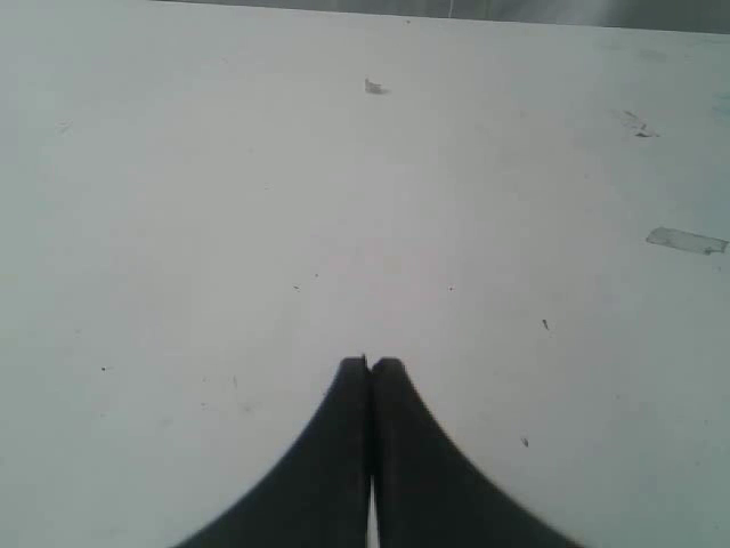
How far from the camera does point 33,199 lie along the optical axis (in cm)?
39.5

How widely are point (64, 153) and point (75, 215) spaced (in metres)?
0.084

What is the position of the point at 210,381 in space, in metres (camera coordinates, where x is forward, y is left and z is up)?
(0.287, 0.078, -0.068)

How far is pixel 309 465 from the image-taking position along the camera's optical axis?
0.077 meters

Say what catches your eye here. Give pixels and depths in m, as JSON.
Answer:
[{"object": "scrap", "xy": [688, 240], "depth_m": 0.386}]

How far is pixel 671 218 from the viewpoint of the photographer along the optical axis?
0.404 m

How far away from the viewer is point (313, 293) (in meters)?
0.335

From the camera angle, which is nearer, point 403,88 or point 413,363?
point 413,363

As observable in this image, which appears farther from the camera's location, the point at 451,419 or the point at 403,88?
the point at 403,88

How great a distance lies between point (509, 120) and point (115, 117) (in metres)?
0.344

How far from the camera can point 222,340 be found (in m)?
0.307

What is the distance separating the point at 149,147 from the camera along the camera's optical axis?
45.1 cm

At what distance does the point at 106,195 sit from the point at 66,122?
0.121m

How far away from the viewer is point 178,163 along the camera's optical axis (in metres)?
0.435

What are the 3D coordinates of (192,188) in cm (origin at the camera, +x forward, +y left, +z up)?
(41.1, 12.5, 4.4)

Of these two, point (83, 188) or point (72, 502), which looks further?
point (83, 188)

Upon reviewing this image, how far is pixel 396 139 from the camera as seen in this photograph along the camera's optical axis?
18.69 inches

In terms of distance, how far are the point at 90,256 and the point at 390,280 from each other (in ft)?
0.617
